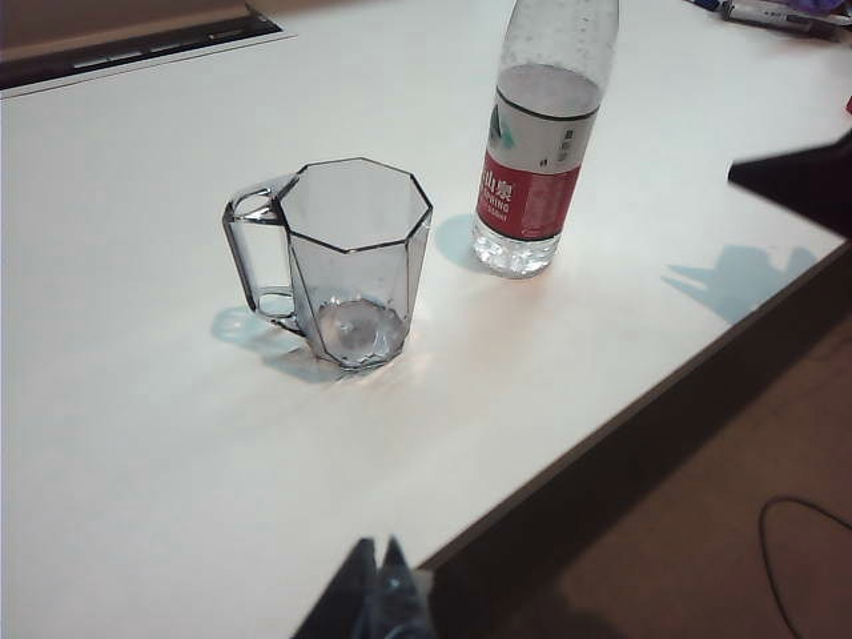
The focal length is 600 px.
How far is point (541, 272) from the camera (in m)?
0.44
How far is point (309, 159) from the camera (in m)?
0.52
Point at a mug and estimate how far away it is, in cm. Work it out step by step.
Pixel: (306, 222)
Edge pixels: (228, 238), (418, 275)
Apparent size = √((418 − 228)² + (275 − 238)²) = 194 px
True size ≈ 10.4 cm
Depth = focal length × true size ÷ apparent size = 600 × 10.4 ÷ 194 = 32.2 cm
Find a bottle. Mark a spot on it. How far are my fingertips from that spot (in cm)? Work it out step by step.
Where the fingertips would meet: at (378, 563), depth ≈ 9.5 cm
Bottle: at (561, 40), depth ≈ 32.1 cm
Forward = object depth − fingertip depth = 32.1 − 9.5 = 22.6 cm
Right of the fingertips ≈ 7.5 cm
Down from the fingertips ≈ -18.6 cm
Straight-line distance = √(forward² + right² + down²) = √(22.6² + 7.5² + (-18.6)²) = 30.2 cm
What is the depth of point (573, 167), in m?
0.38
